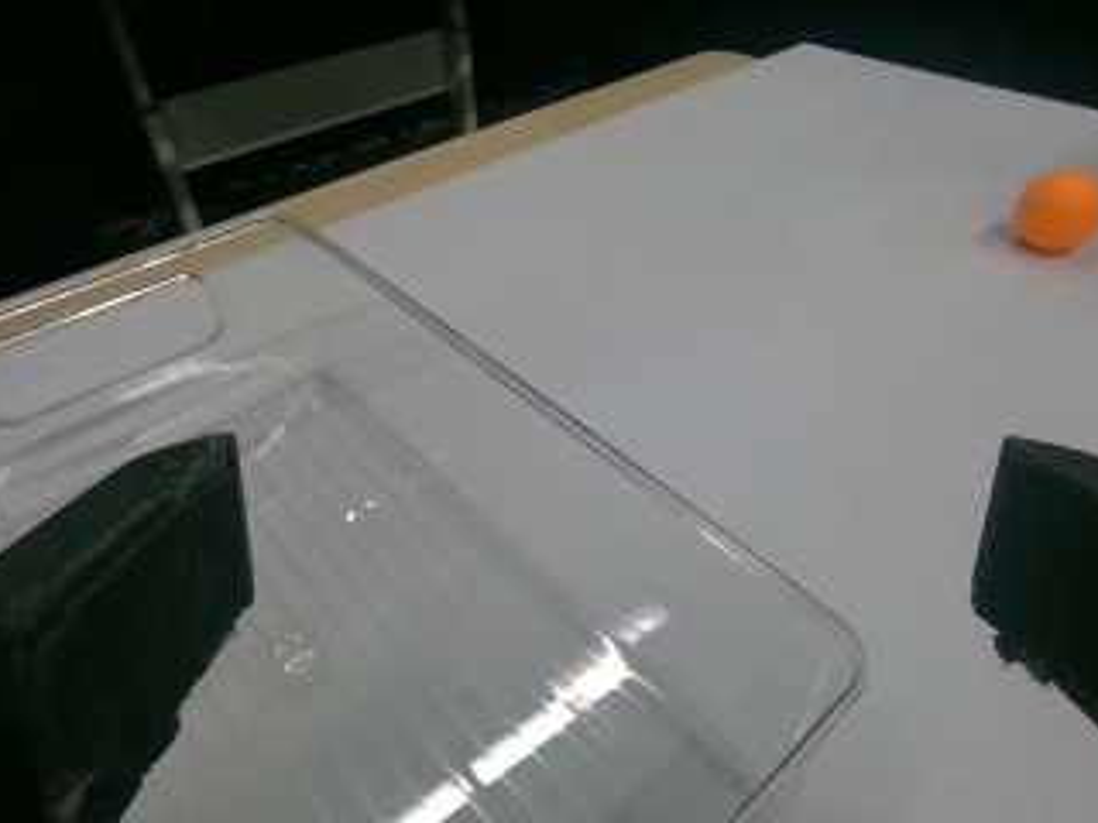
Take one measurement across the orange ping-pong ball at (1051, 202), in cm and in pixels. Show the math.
Actual size ≈ 3.7 cm
Edge pixels: (1031, 182), (1085, 235)
Apparent size = √((1085 - 1031)² + (235 - 182)²) = 76 px
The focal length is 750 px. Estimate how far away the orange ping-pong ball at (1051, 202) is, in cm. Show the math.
Distance = focal length × actual size / apparent size = 750 × 3.7 / 76 = 36.5 cm
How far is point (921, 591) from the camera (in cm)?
24.3
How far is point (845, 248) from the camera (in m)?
0.406
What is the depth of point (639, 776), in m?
0.202
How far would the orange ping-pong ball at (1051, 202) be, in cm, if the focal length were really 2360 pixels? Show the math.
Distance = focal length × actual size / apparent size = 2360 × 3.7 / 76 = 114.9 cm
